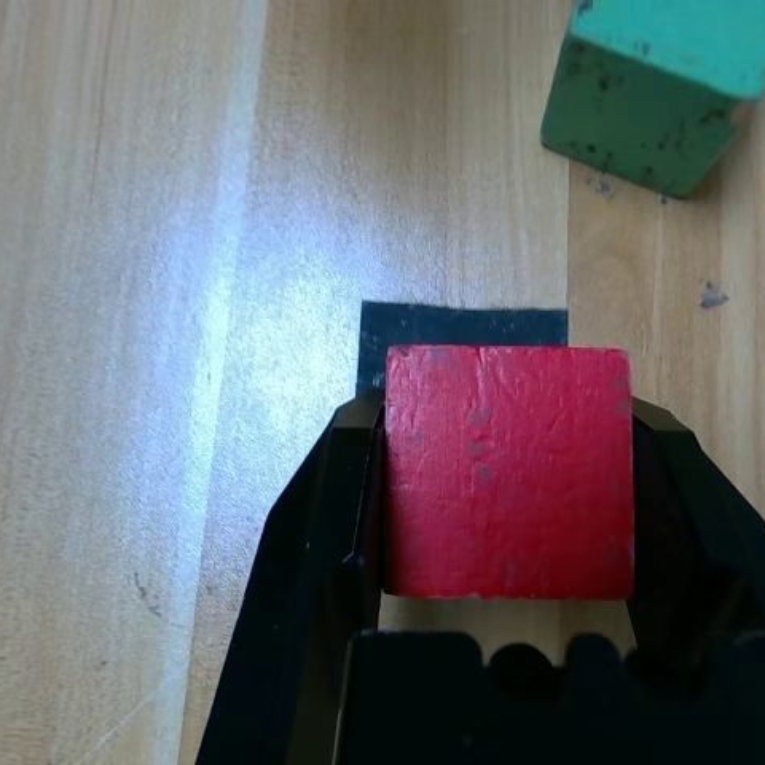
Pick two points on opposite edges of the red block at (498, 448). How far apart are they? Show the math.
Physical size: about 4.1 cm
Edge pixels: (498, 345), (498, 598)
Size in the image = 598 - 345 = 253 px
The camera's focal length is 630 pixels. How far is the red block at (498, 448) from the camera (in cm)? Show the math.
Distance from the camera = focal length * physical size / size in the image = 630 * 4.1 / 253 = 10.2 cm
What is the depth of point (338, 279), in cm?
15.1
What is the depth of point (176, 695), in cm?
13.0
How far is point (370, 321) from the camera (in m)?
0.149
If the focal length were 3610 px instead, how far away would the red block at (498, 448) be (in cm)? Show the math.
Distance from the camera = focal length * physical size / size in the image = 3610 * 4.1 / 253 = 58.5 cm
